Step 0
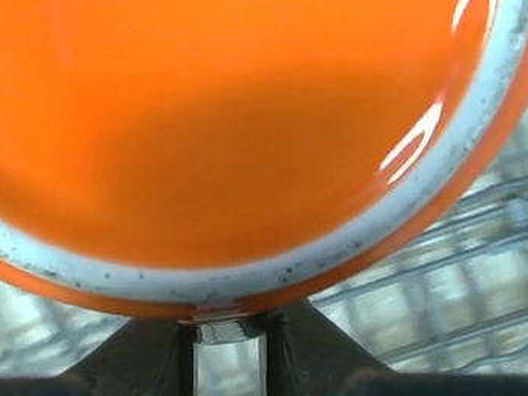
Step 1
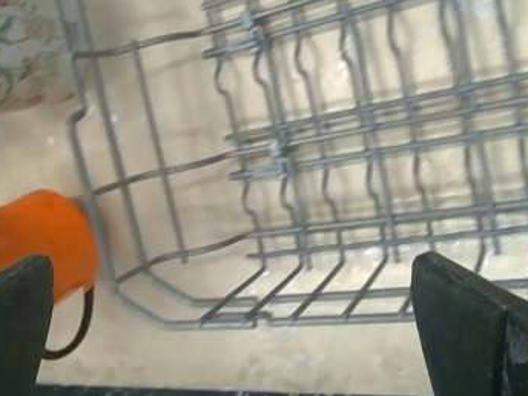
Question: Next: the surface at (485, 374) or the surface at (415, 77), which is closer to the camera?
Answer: the surface at (485, 374)

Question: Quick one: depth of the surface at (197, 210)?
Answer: 449 millimeters

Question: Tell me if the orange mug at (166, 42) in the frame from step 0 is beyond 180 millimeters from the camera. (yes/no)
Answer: no

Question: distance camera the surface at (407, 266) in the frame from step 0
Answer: 295 millimeters

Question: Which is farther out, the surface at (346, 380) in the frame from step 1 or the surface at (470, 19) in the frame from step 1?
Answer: the surface at (346, 380) in the frame from step 1

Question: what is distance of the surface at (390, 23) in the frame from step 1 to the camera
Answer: 354 millimeters

